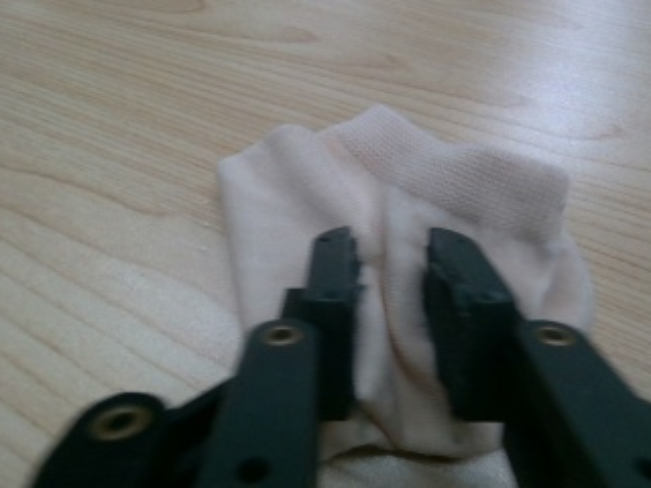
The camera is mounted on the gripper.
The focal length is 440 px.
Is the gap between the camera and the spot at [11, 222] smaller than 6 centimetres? no
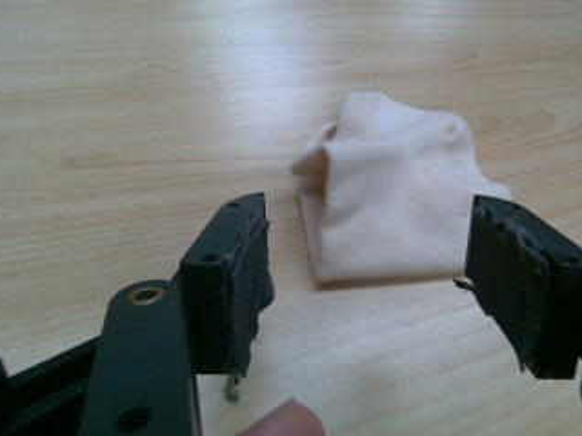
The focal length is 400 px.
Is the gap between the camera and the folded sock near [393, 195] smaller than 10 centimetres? no
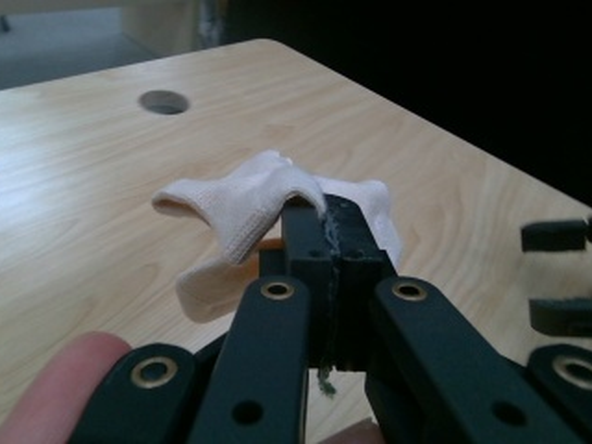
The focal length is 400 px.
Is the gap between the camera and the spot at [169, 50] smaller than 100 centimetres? no
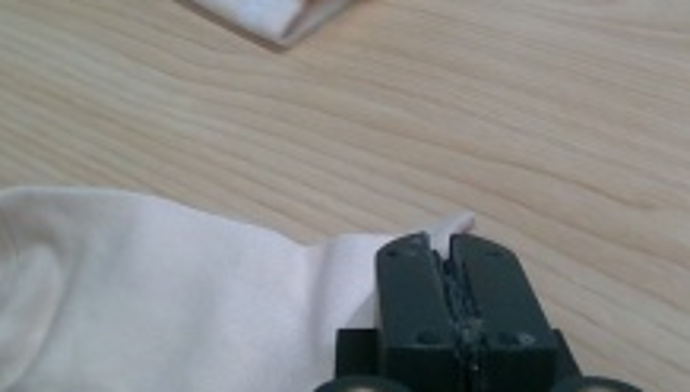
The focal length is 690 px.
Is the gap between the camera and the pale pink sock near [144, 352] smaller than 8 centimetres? no
